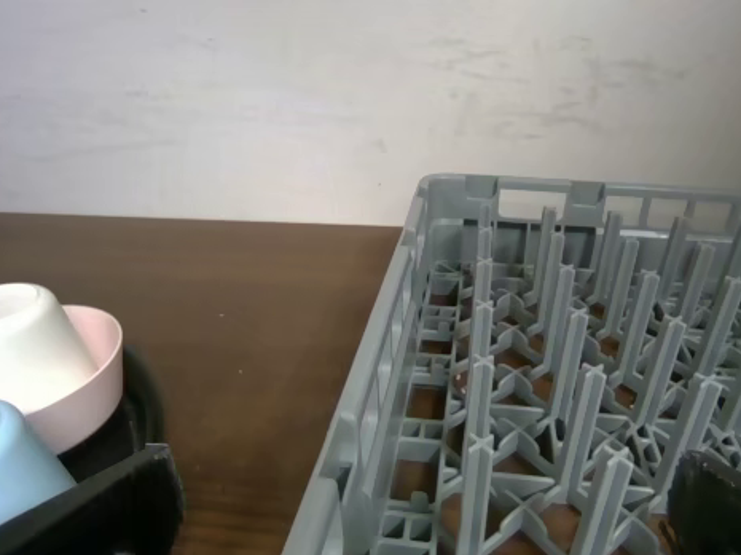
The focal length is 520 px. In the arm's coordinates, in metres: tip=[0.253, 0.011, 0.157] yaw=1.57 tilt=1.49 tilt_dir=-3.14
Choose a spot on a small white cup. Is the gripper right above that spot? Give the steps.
Small white cup: at (11, 351)
Spot straight below the gripper: below the image
Gap right in the image ≈ -0.223 m
Gap up in the image ≈ 0.157 m
Image right, in the arm's axes = (cos(yaw), sin(yaw)) = (cos(1.57), sin(1.57)) = (0.001, 1.000)
Image up, in the arm's axes = (-sin(yaw), cos(yaw)) = (-1.000, 0.001)
Move = gap right × image right + gap up × image up = -0.223 × (0.001, 1.000) + 0.157 × (-1.000, 0.001) = (-0.157, -0.223) m
Target = tip + move = (0.253, 0.011) + (-0.157, -0.223) = (0.096, -0.212) m
Length of the move = √((-0.157)² + (-0.223)²) = 0.273 m
Lined up (within 0.02 m)? 0.273 ≥ 0.02, so no
